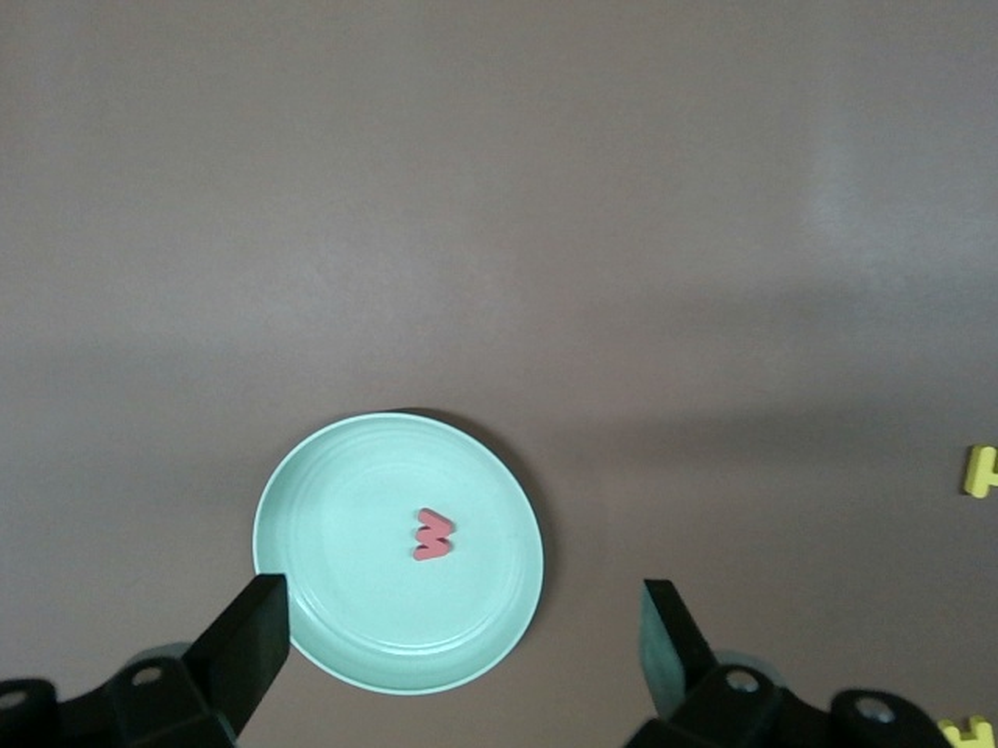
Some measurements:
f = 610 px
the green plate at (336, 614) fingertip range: 0.310 meters
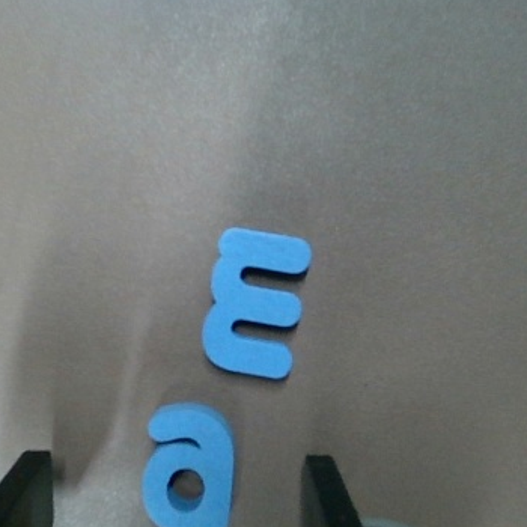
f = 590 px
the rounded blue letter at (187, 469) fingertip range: 0.012 meters
